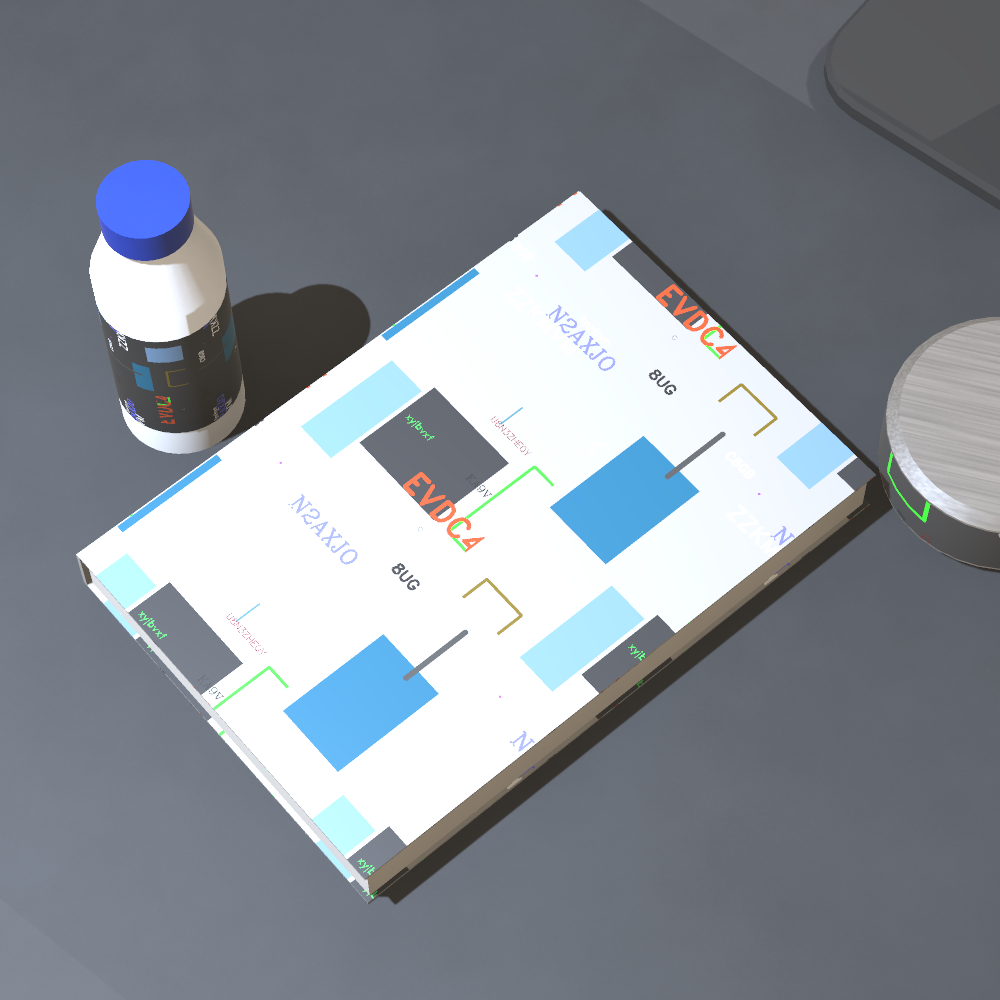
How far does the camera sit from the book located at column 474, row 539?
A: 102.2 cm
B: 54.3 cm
A: 102.2 cm
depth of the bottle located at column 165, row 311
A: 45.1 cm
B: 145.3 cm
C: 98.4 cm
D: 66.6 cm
C: 98.4 cm
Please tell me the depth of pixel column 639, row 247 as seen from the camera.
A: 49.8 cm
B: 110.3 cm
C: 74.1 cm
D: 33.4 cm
B: 110.3 cm
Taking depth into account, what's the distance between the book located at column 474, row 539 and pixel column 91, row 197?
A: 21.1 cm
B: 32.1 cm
A: 21.1 cm
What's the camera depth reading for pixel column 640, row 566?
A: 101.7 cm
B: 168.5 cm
A: 101.7 cm
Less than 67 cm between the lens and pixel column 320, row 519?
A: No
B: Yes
A: No
